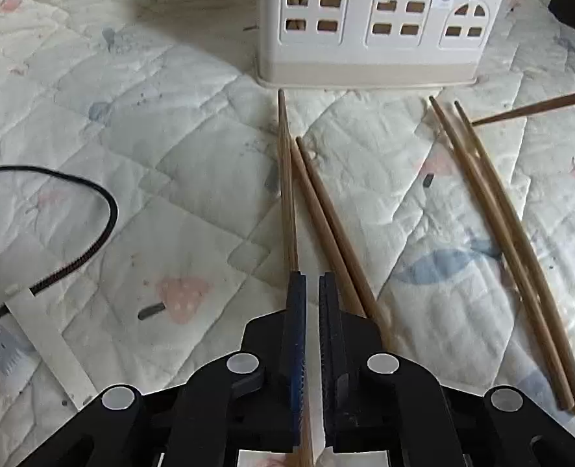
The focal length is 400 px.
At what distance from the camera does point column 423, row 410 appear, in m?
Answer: 0.07 meters
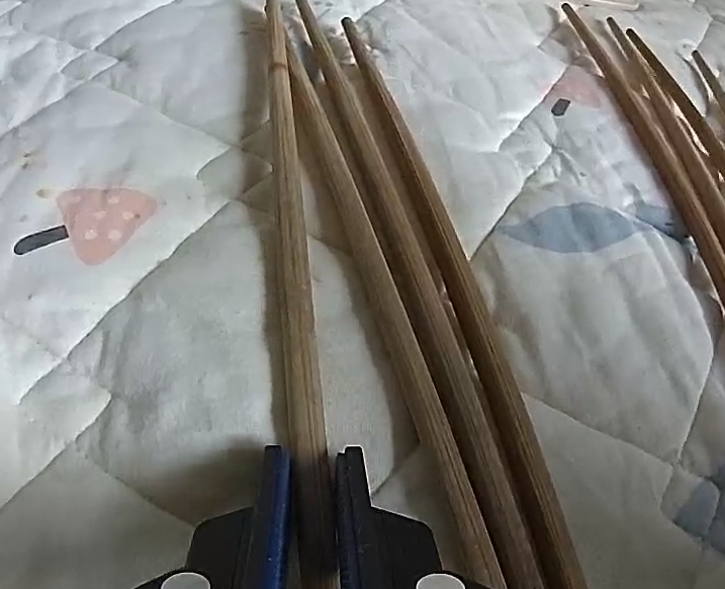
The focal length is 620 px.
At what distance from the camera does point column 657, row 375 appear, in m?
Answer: 0.15 meters
